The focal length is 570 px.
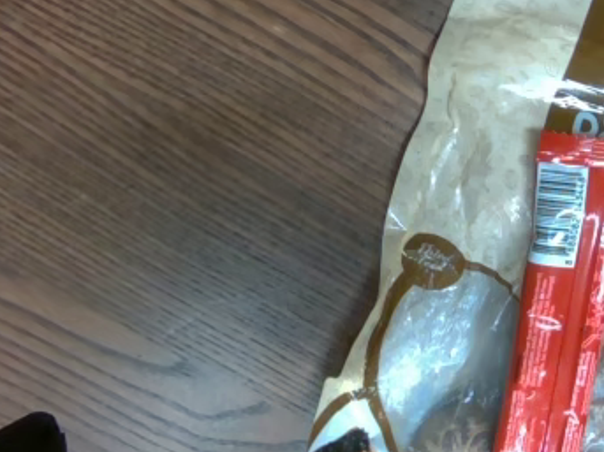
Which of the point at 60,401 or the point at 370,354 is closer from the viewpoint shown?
the point at 370,354

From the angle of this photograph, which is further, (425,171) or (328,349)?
(328,349)

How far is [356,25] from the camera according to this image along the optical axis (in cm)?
20.3

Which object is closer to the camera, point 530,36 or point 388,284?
point 530,36

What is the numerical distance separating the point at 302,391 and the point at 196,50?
0.14 m

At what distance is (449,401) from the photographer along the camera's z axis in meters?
0.21

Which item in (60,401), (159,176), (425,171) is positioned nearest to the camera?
(425,171)

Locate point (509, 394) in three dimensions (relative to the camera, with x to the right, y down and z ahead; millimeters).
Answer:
(71, 58, 189)

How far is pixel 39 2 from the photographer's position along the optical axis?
0.722 feet

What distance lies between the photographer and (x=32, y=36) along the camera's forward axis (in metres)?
0.22

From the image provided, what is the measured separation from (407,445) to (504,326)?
0.207ft

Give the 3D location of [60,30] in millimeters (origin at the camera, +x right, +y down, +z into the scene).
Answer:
(-88, -72, 221)

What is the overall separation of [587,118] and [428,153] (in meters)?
0.05

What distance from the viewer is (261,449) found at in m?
0.25

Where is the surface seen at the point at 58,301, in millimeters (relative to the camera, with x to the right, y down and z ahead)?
(-101, 32, 250)

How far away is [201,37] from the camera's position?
8.40 inches

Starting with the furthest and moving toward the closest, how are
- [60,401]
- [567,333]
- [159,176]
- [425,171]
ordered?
[60,401]
[159,176]
[425,171]
[567,333]

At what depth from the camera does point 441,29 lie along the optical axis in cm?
19.8

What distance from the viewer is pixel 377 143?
212 mm

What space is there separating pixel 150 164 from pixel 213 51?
50mm

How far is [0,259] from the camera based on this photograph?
0.818 ft

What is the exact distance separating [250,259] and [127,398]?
0.09 metres

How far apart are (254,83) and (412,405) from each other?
0.14m
